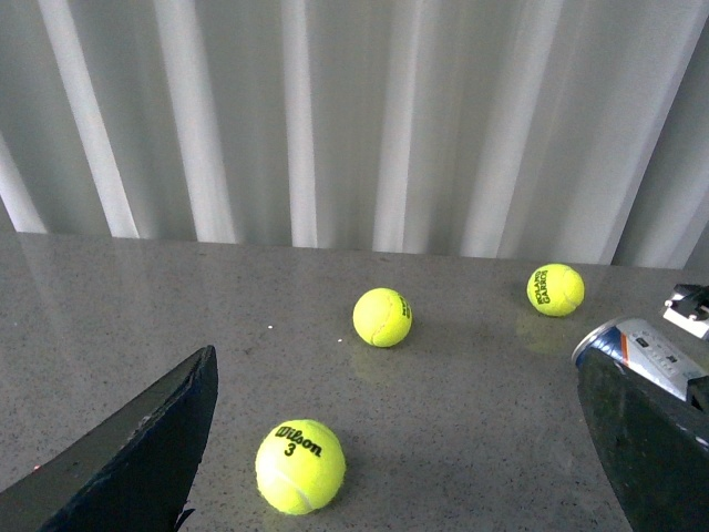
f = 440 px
Input: Need depth of the tennis can at (x=637, y=341) from the camera.
A) 938mm
B) 602mm
C) 248mm
D) 386mm
Output: D)
Input: Would point (x=55, y=441) be more than 200mm from the camera in this shot?
A) Yes
B) No
Output: A)
Input: Estimate depth: point (x=463, y=191).
A) 1337mm
B) 342mm
C) 676mm
D) 173mm
Output: C)
Input: Estimate, in the real 3D scene, the distance from the tennis can at (x=637, y=341) to point (x=276, y=85).
A) 520mm
B) 346mm
Output: A)
